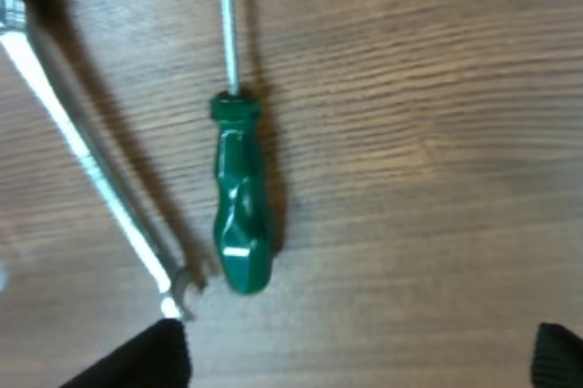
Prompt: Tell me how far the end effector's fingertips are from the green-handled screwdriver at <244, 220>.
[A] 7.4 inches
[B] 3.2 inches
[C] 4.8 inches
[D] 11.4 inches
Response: B

